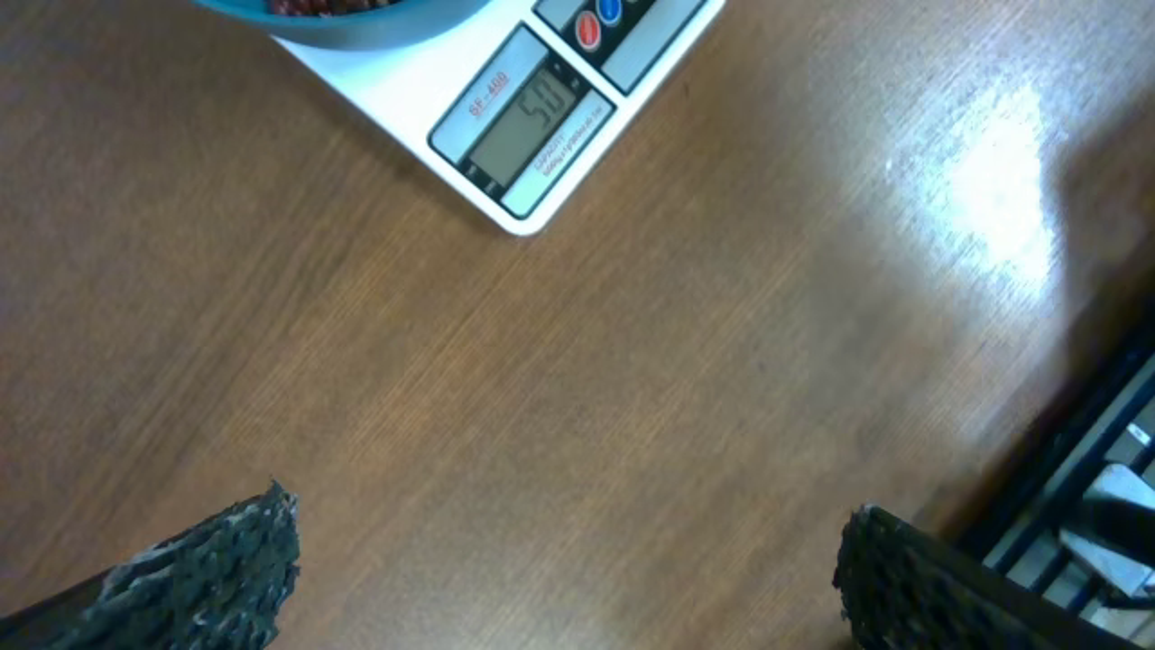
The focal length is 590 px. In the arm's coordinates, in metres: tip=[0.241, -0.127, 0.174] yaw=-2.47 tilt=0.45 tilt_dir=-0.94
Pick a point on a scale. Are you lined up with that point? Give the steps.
Scale: pixel (508, 96)
Going straight down, the gripper lands at: (569, 393)
Error right in the image: about -0.029 m
Error up in the image: about 0.133 m
Image right, in the arm's axes = (cos(yaw), sin(yaw)) = (cos(-2.47), sin(-2.47)) = (-0.783, -0.622)
Image up, in the arm's axes = (-sin(yaw), cos(yaw)) = (0.622, -0.783)
Move = error right * image right + error up * image up = -0.029 * (-0.783, -0.622) + 0.133 * (0.622, -0.783) = (0.105, -0.086) m
Target = tip + move = (0.241, -0.127) + (0.105, -0.086) = (0.346, -0.213) m
Distance to move = sqrt(0.105^2 + (-0.086)^2) = 0.136 m
Lined up (within 0.02 m)? 0.136 >= 0.02, so no
